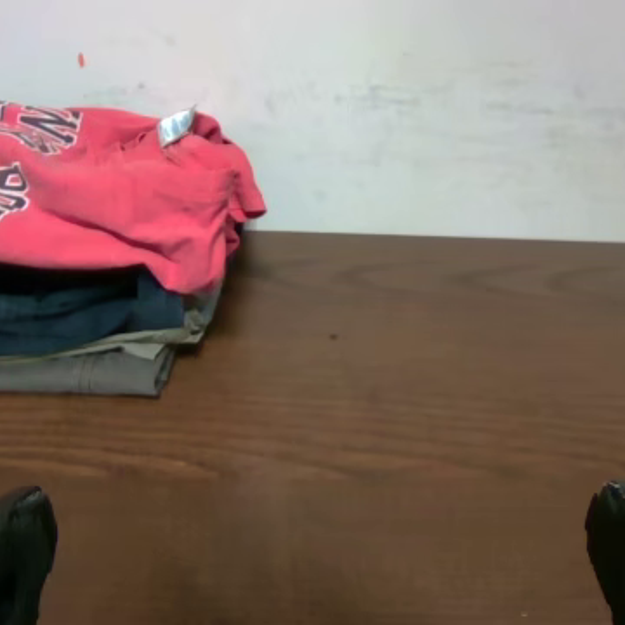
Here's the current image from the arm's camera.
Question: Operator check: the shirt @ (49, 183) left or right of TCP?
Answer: Left.

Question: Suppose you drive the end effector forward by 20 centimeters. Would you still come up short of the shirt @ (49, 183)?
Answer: Yep.

